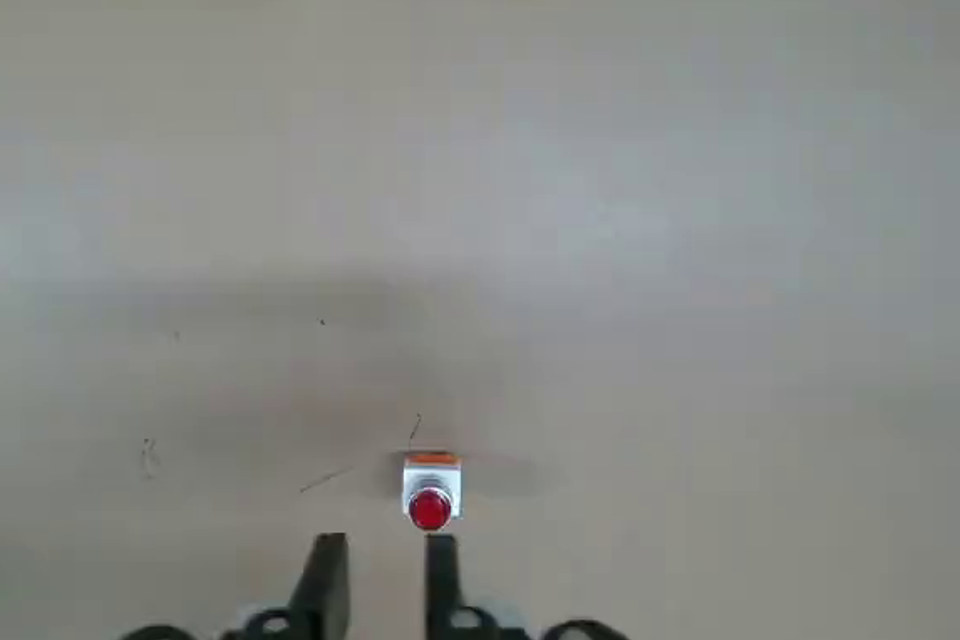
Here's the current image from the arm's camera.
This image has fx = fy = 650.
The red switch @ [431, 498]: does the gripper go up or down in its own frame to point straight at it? Move the gripper down.
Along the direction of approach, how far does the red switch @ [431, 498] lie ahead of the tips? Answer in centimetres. 22.2 cm.
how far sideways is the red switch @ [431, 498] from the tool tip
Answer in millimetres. Something like 11 mm to the right.
